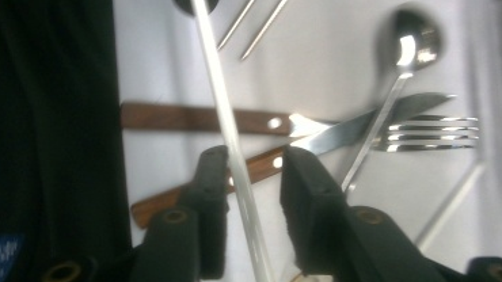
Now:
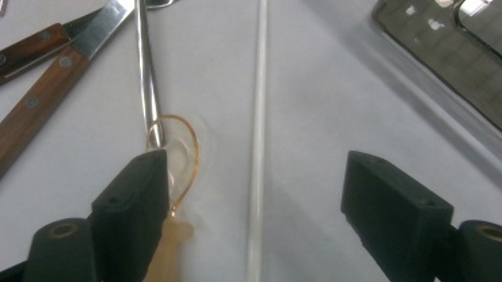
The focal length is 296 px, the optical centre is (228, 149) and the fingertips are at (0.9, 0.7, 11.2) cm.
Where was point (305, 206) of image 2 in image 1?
out of view
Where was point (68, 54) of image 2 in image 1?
[283, 155]
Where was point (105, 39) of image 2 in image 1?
[321, 152]
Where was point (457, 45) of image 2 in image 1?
out of view
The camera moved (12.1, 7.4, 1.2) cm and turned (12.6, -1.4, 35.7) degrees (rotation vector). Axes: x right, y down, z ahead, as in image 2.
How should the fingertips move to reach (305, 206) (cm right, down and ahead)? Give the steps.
In image 1: out of view, so can't triangulate
Depth ≈ 14.7 cm
Right of the camera = (x - centre x) * depth / focal length = (305 - 228) * 14.7 / 296 = 3.8 cm
Down from the camera = (y - centre y) * depth / focal length = (206 - 149) * 14.7 / 296 = 2.8 cm
From the fingertips = (right, down, depth) - fingertips = (3.8, 2.8, 14.7) - (0.9, 0.7, 11.2) = (2.9, 2.1, 3.5) cm
Would the fingertips close on that exact spot? no
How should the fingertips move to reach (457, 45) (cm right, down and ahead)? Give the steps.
In image 1: out of view, so can't triangulate
Depth ≈ 13.8 cm
Right of the camera = (x - centre x) * depth / focal length = (457 - 228) * 13.8 / 296 = 10.7 cm
Down from the camera = (y - centre y) * depth / focal length = (45 - 149) * 13.8 / 296 = -4.8 cm
From the fingertips = (right, down, depth) - fingertips = (10.7, -4.8, 13.8) - (0.9, 0.7, 11.2) = (9.8, -5.5, 2.6) cm
Would the fingertips close on that exact spot? no
